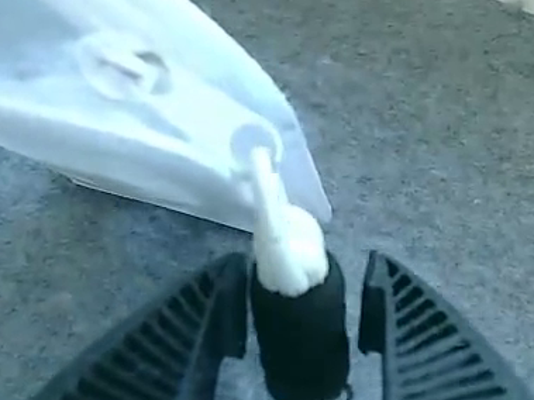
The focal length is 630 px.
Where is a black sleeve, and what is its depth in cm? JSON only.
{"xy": [296, 327], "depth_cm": 11.7}
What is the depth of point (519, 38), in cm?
41.8
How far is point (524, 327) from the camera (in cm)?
25.4
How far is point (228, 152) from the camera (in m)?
0.13
